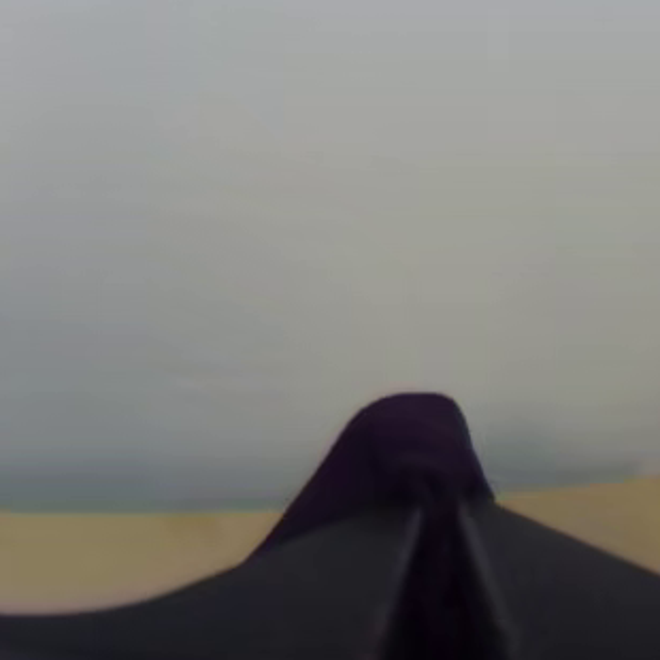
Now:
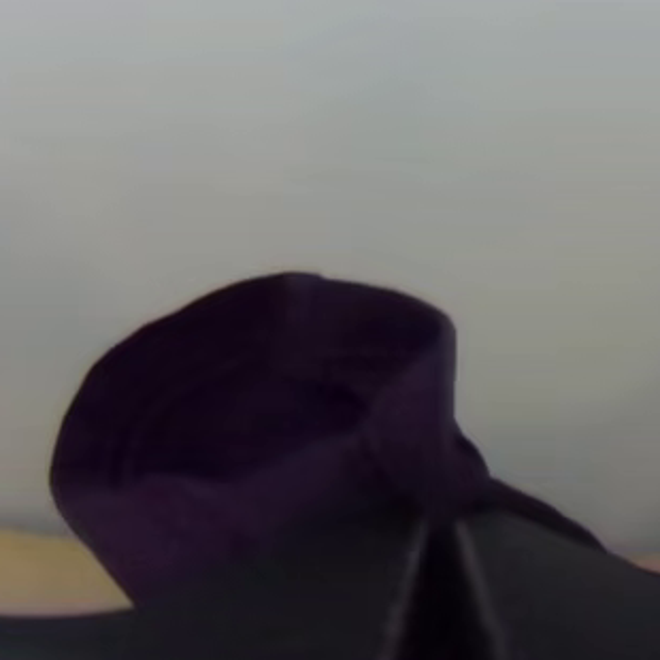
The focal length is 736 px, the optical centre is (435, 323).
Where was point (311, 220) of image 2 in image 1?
[23, 23]
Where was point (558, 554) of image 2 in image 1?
on the gripper
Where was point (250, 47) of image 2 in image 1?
out of view
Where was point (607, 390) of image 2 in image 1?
[451, 261]
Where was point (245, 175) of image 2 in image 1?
out of view
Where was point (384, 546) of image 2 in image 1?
on the gripper
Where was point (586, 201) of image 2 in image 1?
out of view
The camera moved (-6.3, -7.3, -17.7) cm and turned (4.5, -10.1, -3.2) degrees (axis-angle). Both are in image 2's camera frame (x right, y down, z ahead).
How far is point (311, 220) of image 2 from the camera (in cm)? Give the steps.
Same point in image 1: (23, 23)
Lens distortion: too large to triangulate
Estimated depth ≈ 57.4 cm
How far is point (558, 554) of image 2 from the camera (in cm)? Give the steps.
Same point in image 1: it moves with the camera, so can't triangulate
Estimated depth ≈ 7.3 cm
